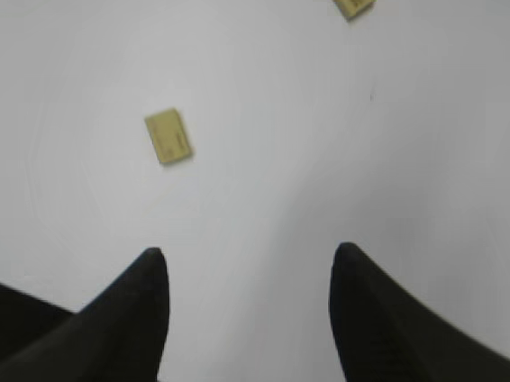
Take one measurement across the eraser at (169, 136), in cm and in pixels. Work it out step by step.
Physical size ≈ 2.3 cm
Opposite edges: (152, 143), (186, 131)
Size in the image = √((186 − 152)² + (143 − 131)²) = 36 px
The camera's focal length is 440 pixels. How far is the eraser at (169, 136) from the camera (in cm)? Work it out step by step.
Depth = focal length × physical size / size in the image = 440 × 2.3 / 36 = 28.1 cm
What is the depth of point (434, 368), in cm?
6.7
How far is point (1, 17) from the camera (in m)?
0.284
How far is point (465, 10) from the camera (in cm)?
29.3
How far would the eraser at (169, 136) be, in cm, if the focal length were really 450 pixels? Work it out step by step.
Depth = focal length × physical size / size in the image = 450 × 2.3 / 36 = 28.8 cm
